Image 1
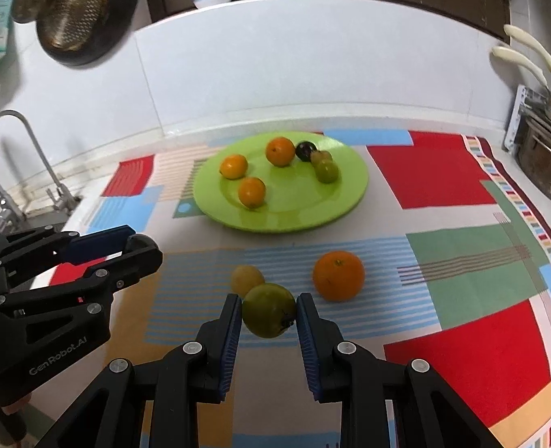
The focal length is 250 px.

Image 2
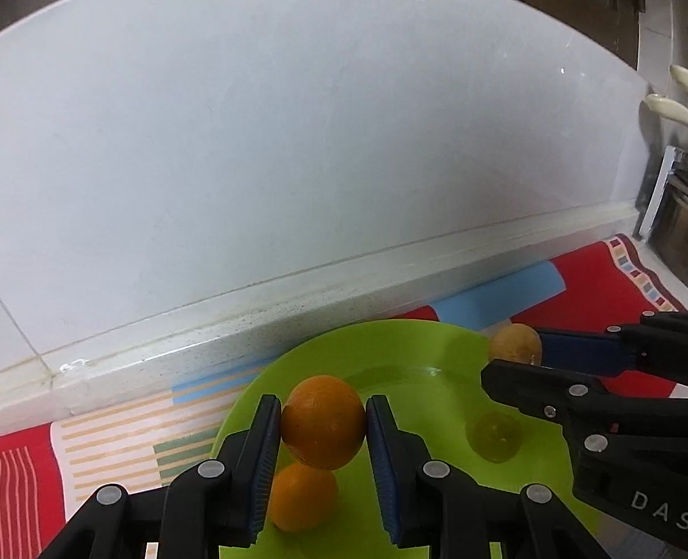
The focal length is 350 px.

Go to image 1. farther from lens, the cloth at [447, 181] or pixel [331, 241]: The cloth at [447, 181]
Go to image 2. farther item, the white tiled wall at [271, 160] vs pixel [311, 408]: The white tiled wall at [271, 160]
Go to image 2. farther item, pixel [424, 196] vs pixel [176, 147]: Pixel [424, 196]
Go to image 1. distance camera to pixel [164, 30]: 267 mm
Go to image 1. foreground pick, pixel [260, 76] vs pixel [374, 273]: Pixel [374, 273]
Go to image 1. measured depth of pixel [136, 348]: 174 mm
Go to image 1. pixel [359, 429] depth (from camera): 40 mm
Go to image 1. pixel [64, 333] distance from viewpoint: 61 mm
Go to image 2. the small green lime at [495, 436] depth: 161 mm
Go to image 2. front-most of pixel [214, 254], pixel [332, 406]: Pixel [332, 406]
